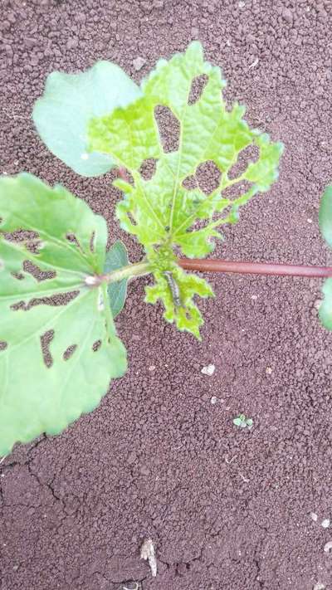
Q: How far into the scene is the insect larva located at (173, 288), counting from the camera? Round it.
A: 0.27 m
